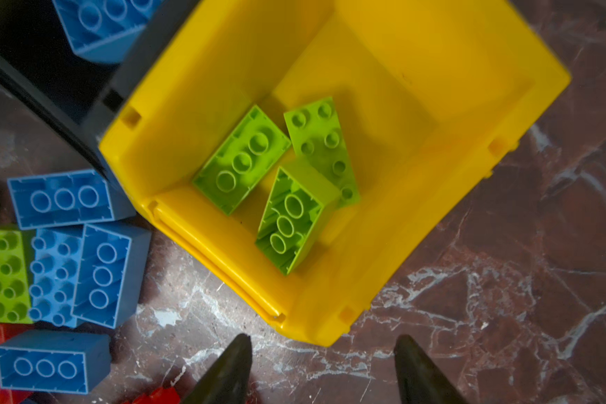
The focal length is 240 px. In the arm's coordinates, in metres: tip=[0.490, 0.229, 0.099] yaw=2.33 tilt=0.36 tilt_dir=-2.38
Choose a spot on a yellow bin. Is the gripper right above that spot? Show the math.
Yellow bin: pixel (465, 72)
Where the gripper would land: (322, 329)
Offset right in the picture ≈ 0.066 m
Offset up in the picture ≈ 0.109 m
Picture right, in the arm's axes = (cos(yaw), sin(yaw)) = (cos(2.33), sin(2.33)) = (-0.688, 0.725)
Picture up, in the arm's axes = (-sin(yaw), cos(yaw)) = (-0.725, -0.688)
Move = offset right * picture right + offset up * picture up = 0.066 * (-0.688, 0.725) + 0.109 * (-0.725, -0.688) = (-0.124, -0.027) m
Target = tip + move = (0.490, 0.229) + (-0.124, -0.027) = (0.366, 0.202) m
Length of the move = sqrt((-0.124)^2 + (-0.027)^2) = 0.127 m
Lined up (within 0.02 m)? 0.127 >= 0.02, so no
